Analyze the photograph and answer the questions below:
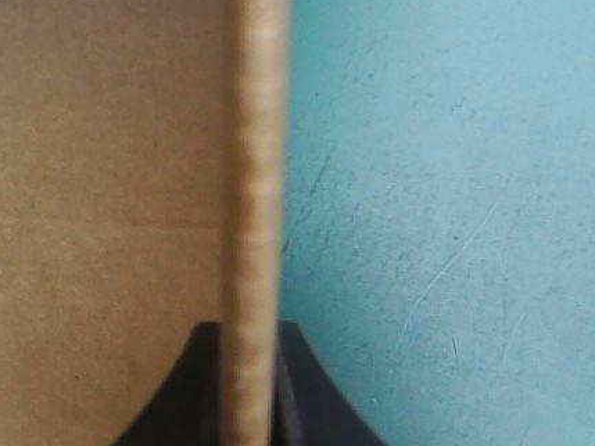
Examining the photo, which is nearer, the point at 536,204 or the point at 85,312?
the point at 85,312

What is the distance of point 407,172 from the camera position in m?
0.378

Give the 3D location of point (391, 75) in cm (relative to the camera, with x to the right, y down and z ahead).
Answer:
(5.3, -8.4, 39.3)

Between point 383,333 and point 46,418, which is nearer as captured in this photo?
point 46,418

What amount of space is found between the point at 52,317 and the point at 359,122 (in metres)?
0.239

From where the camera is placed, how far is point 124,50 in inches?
6.72

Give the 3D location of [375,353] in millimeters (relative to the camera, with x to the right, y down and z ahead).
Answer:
(39, 66, 356)

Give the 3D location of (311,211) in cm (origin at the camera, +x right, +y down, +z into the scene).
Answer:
(0.8, -0.7, 37.8)

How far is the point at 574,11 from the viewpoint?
391mm

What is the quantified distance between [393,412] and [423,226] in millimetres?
96

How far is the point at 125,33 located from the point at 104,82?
0.045ft

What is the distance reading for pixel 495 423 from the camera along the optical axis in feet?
1.126

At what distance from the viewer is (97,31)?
17.0 centimetres

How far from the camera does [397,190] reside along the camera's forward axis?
37.6 centimetres

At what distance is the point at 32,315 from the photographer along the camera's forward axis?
190 millimetres

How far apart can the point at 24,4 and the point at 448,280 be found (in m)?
0.257

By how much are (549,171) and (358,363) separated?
0.464 ft

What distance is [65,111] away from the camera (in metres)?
0.175

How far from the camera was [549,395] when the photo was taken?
0.344 metres

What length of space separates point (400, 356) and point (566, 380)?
0.077 m
